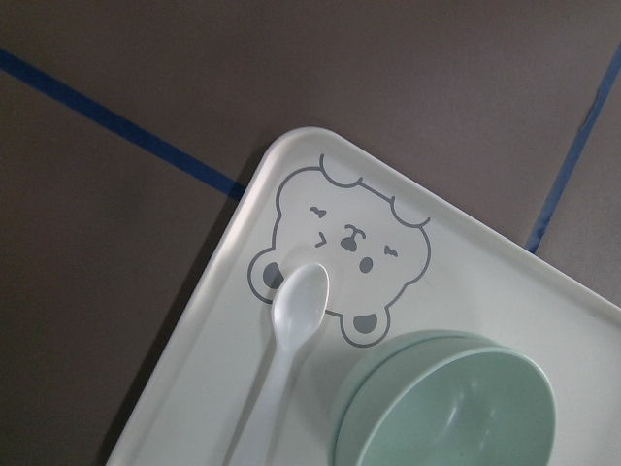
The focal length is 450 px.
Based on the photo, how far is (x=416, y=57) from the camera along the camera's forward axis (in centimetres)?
29.8

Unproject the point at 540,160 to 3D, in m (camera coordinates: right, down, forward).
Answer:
(0.166, -0.054, 0.325)

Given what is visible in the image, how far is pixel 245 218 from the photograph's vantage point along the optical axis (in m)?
0.272

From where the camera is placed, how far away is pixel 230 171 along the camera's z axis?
0.896ft

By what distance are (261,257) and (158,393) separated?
3.91 inches

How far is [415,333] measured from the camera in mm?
297

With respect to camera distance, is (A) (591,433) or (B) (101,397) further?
(A) (591,433)

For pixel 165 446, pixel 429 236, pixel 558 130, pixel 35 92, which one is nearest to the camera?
pixel 35 92

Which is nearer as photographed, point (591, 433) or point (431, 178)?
point (431, 178)

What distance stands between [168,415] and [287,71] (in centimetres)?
22.0

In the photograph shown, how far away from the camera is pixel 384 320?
0.299 m

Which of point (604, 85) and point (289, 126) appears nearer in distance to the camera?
point (289, 126)

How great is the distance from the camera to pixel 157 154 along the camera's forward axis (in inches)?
10.36

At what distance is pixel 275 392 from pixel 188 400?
0.052 metres

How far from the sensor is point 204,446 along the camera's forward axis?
27.3 centimetres

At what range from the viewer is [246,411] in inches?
10.93

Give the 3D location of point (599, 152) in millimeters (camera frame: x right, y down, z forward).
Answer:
(216, -62, 337)

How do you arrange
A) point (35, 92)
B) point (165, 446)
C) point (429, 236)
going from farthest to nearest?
point (429, 236) > point (165, 446) > point (35, 92)

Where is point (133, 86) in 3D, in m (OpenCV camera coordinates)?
(-0.102, -0.085, 0.258)

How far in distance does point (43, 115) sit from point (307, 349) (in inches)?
8.04

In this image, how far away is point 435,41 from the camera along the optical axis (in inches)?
11.84

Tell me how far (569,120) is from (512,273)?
12.0 centimetres

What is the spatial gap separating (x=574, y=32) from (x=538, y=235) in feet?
0.493
